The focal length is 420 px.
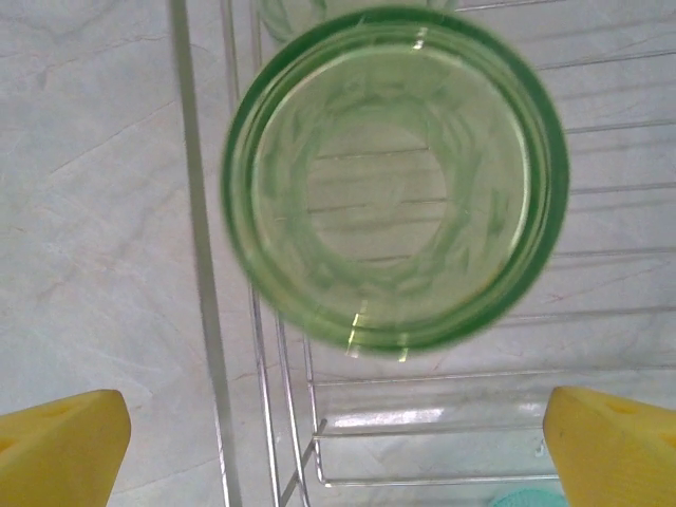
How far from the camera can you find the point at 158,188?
9.40 inches

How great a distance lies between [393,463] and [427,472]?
0.021m

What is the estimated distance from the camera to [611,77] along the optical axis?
21.5cm

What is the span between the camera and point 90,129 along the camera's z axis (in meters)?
0.237

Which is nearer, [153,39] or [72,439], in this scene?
[72,439]

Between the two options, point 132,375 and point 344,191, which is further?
point 132,375

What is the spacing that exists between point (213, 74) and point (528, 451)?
0.930 ft

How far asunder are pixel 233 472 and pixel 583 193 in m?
0.263

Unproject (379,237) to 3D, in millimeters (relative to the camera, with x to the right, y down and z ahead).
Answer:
(27, -10, 234)

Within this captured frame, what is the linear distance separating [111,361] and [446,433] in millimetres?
208

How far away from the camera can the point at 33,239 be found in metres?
0.248

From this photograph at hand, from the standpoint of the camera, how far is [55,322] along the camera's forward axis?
0.254 m

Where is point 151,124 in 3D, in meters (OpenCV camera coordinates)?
(-0.103, -0.074, 0.234)

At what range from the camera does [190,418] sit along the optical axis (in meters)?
0.255

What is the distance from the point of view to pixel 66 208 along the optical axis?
0.801ft

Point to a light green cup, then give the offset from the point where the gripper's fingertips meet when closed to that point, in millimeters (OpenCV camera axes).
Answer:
[393,180], offset (33, -76, 137)

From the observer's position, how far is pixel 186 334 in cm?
24.9

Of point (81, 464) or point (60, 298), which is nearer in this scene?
point (81, 464)
